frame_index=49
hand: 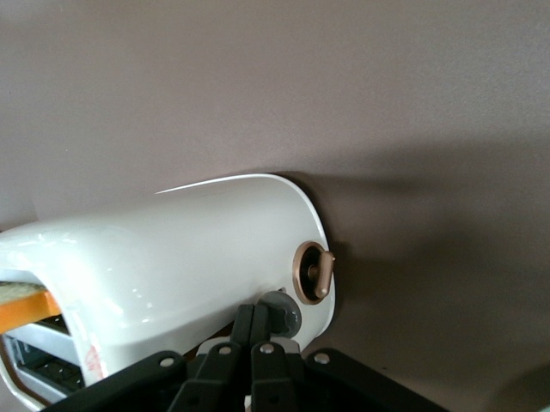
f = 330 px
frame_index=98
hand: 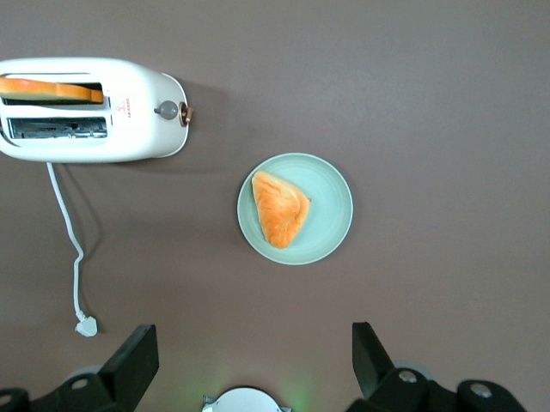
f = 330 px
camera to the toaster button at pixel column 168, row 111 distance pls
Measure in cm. 42.6
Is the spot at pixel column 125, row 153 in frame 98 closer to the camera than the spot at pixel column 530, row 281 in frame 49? no
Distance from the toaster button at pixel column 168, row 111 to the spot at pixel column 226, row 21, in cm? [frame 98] 21.4
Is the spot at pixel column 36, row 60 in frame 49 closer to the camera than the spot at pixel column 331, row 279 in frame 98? yes
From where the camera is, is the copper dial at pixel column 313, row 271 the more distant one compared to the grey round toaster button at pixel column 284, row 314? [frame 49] yes
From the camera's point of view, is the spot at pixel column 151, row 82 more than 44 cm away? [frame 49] no
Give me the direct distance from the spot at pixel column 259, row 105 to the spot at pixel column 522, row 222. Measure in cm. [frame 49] 19.3
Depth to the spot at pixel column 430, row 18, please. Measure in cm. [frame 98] 52.3
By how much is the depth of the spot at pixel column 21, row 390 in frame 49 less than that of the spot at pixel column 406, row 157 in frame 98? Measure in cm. 33.8
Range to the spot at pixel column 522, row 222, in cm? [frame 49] 18.0
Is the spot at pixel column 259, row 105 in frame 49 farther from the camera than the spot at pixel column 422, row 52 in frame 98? no
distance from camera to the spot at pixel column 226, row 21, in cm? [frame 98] 53.2
